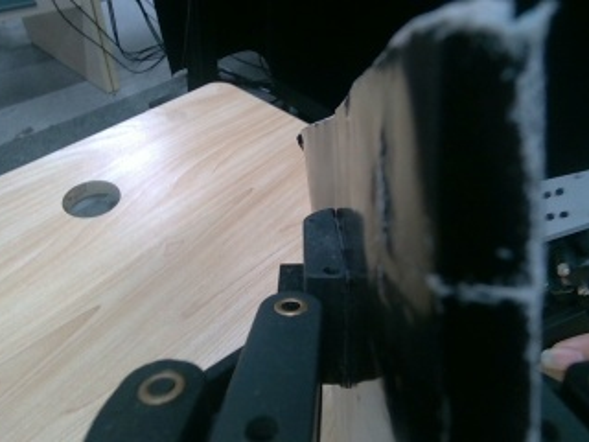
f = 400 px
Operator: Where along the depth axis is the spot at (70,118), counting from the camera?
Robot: 1437 millimeters
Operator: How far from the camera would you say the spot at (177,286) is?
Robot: 321 millimeters
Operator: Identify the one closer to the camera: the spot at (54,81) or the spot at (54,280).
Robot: the spot at (54,280)
